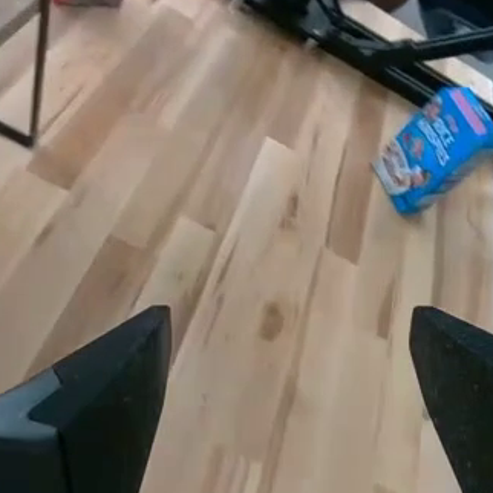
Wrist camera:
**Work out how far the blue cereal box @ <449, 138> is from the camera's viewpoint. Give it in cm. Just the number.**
48.7

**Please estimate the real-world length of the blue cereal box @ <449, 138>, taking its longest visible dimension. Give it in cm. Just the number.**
12.7

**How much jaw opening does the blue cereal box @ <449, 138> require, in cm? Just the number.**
8.2

